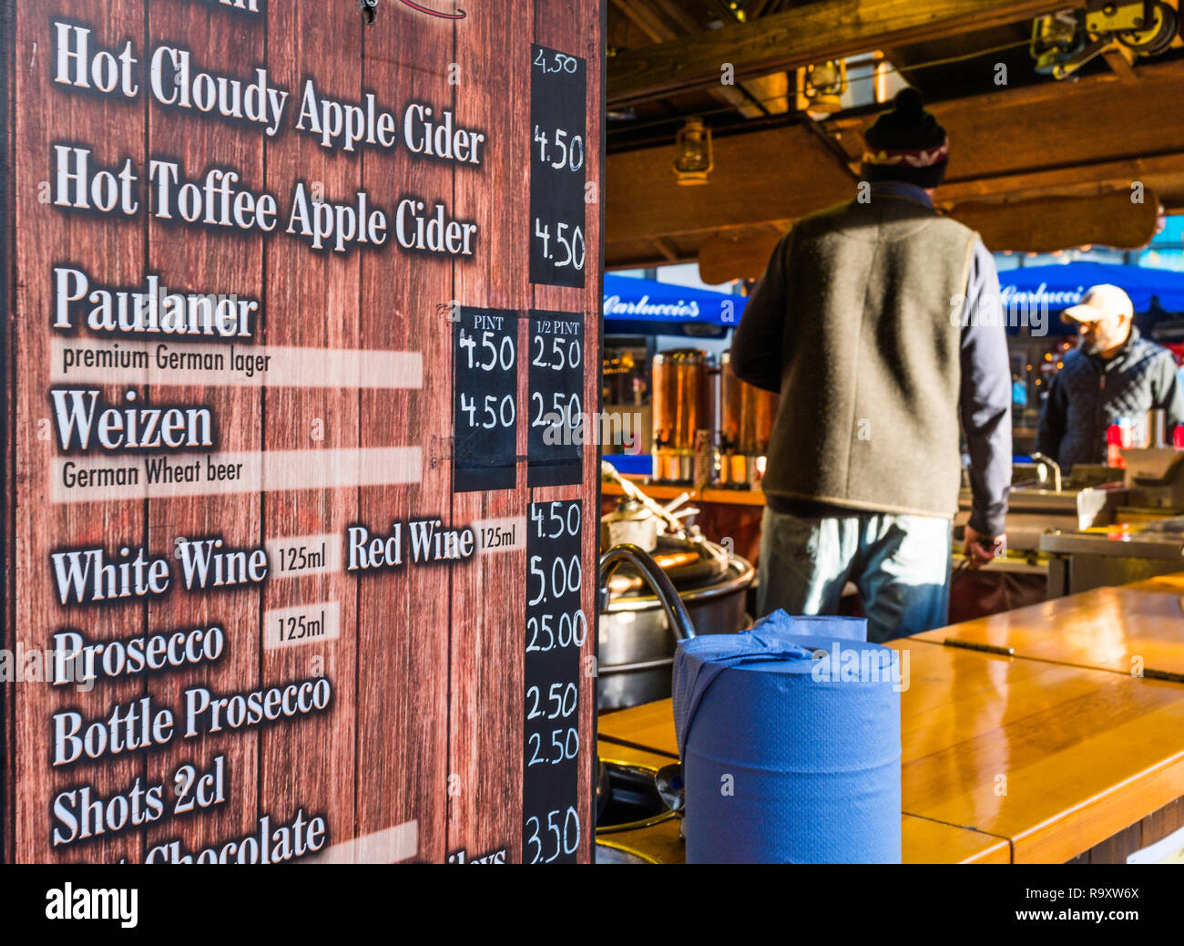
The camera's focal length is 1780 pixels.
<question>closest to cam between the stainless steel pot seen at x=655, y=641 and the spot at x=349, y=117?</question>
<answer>That's the spot at x=349, y=117.</answer>
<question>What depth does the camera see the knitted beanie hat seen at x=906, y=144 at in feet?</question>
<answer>Close to 12.3 feet.</answer>
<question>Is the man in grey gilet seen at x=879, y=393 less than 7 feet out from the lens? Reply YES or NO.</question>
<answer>NO</answer>
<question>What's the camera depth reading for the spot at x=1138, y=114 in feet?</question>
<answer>The camera is 18.1 feet from the spot at x=1138, y=114.</answer>
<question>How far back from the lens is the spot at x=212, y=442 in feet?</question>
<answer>I'd estimate 6.7 feet.</answer>
